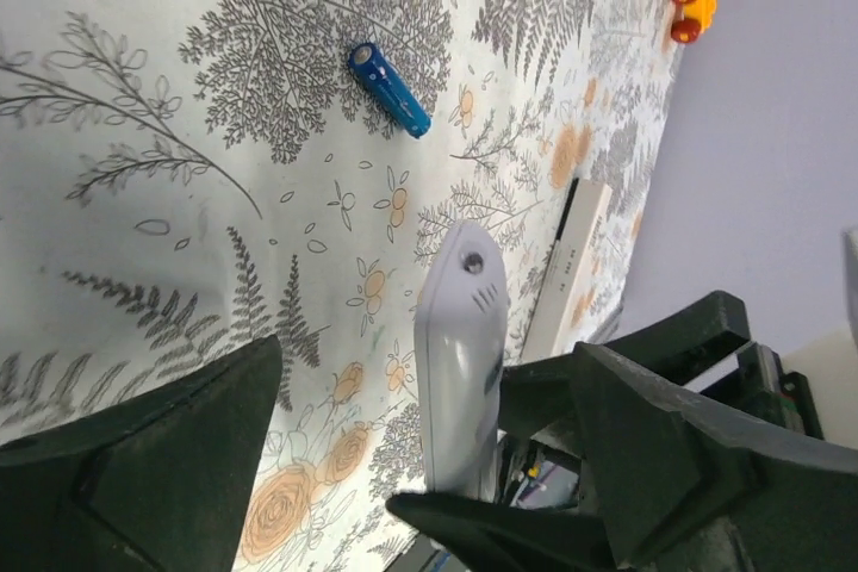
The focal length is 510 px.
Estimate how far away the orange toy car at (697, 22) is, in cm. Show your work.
Physical size ≈ 4.0 cm
Endpoints: (673, 22), (712, 22)
Apparent size = 712 − 673 = 39 px
Distance = focal length × physical size / apparent size = 510 × 4.0 / 39 = 52.3 cm
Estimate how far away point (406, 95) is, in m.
0.18
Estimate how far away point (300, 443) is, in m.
0.20
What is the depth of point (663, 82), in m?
0.58
